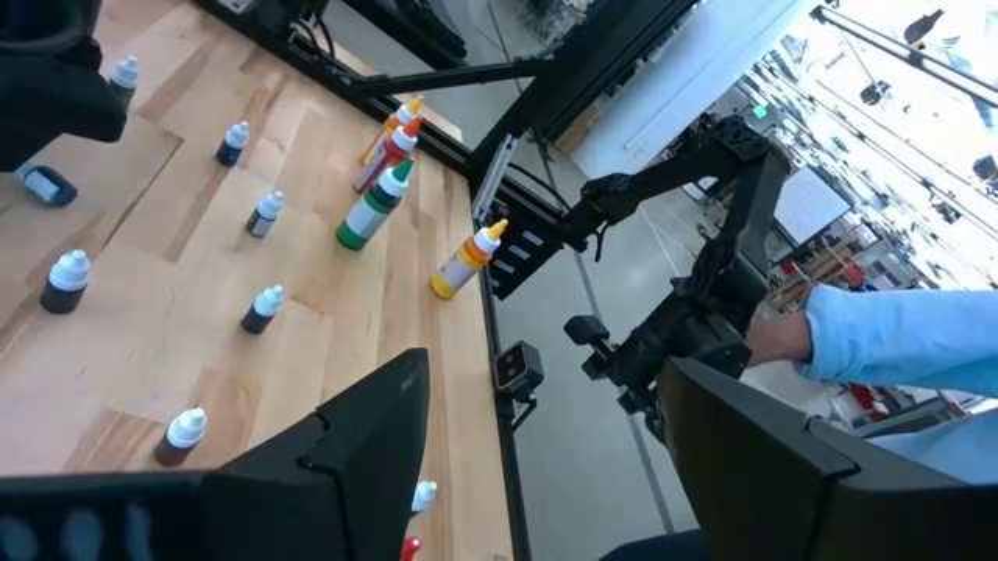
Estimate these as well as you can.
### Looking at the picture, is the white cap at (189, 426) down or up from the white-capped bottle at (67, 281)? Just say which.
Down

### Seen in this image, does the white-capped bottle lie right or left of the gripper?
Left

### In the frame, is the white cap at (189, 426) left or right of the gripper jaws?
Left

